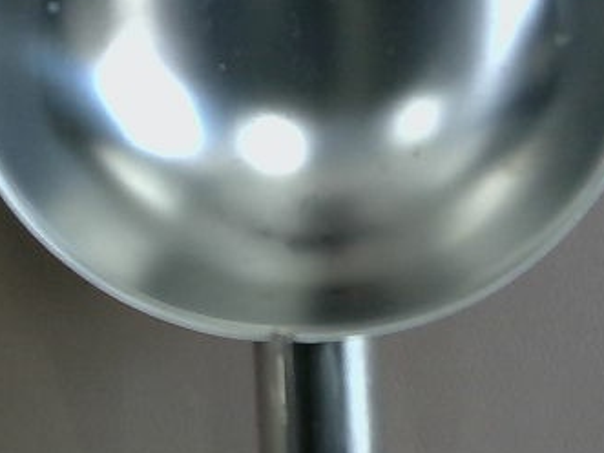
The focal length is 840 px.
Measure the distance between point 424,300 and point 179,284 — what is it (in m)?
0.04

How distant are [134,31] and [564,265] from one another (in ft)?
0.31

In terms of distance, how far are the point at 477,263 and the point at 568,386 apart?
60 mm

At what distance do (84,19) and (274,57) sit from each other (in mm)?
31

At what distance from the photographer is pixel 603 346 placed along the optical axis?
17.3cm

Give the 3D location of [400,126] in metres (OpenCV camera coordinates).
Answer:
(0.016, -0.016, 0.138)

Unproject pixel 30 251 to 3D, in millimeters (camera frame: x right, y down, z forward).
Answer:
(-53, 5, 163)

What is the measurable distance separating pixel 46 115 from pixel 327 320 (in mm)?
51

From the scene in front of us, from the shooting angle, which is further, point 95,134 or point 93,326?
point 93,326

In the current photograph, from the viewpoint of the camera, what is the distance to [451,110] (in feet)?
0.45

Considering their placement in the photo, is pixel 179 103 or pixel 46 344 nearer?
pixel 179 103

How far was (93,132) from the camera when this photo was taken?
0.416ft

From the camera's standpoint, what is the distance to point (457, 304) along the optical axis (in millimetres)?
126

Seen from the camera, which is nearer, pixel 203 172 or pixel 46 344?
pixel 203 172

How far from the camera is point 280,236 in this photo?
0.13 metres

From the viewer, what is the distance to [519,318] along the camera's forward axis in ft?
0.56

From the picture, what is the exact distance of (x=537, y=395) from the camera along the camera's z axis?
175 mm

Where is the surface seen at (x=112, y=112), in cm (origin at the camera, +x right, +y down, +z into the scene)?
(-2.9, -1.8, 12.9)

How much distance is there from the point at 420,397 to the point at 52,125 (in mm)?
94

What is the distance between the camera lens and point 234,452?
17.5 cm

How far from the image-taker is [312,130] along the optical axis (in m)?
0.14
